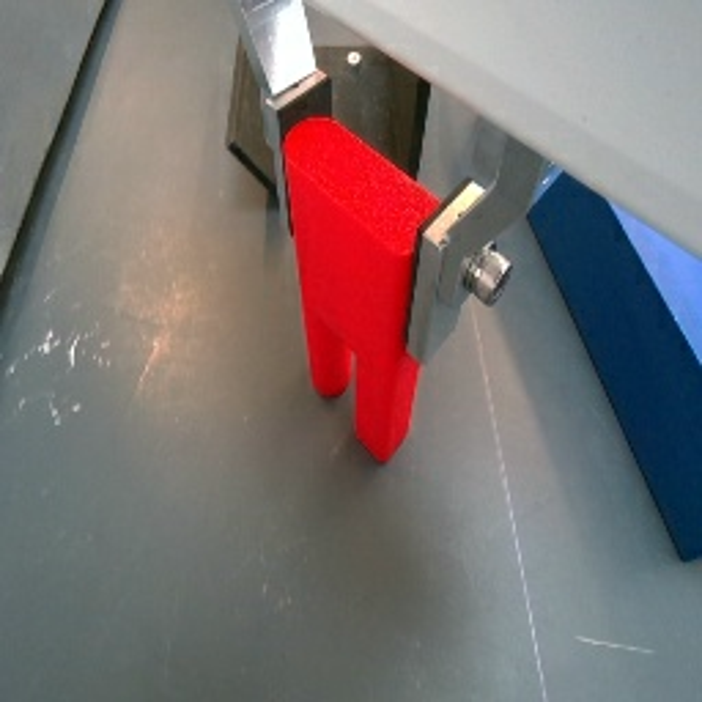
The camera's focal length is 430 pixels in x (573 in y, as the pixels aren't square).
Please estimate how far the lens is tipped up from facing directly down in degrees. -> 32
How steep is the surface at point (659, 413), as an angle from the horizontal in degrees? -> 90
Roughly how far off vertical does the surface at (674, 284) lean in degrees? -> 89
